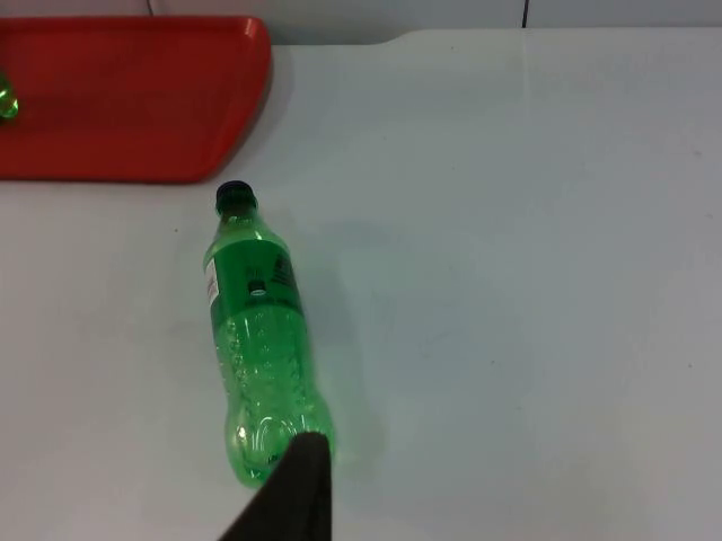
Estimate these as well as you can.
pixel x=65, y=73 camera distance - 71.1 cm
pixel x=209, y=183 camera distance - 59.5 cm
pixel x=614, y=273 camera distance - 50.6 cm
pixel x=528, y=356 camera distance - 46.3 cm
